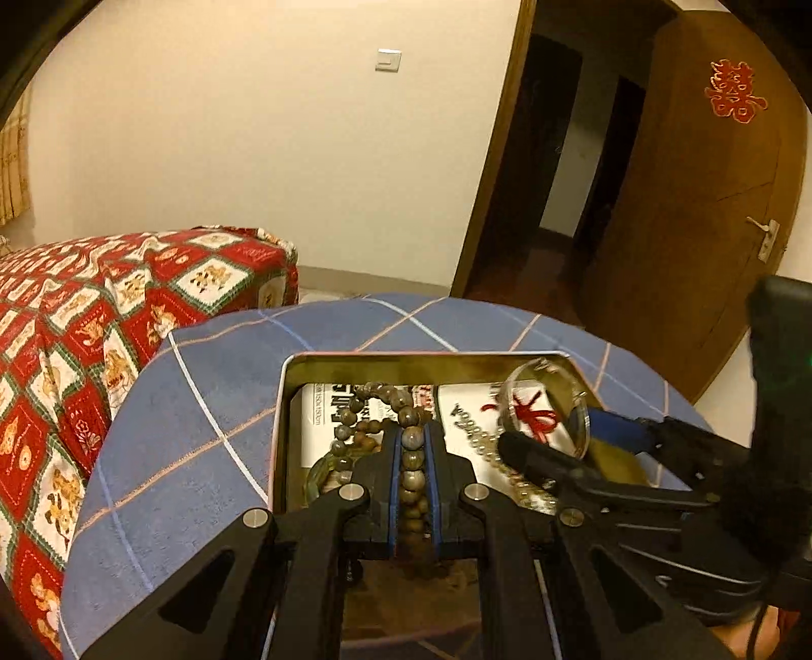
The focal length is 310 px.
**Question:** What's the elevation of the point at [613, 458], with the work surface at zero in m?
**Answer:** 0.033 m.

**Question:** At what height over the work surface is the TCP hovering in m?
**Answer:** 0.054 m.

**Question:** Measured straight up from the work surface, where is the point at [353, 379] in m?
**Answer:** 0.016 m.

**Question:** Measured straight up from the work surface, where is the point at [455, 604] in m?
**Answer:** 0.000 m.

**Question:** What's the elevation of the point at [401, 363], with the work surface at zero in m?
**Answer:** 0.031 m.

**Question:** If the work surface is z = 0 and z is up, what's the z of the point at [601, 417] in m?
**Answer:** 0.054 m.

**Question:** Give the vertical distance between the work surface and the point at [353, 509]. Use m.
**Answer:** 0.083 m.

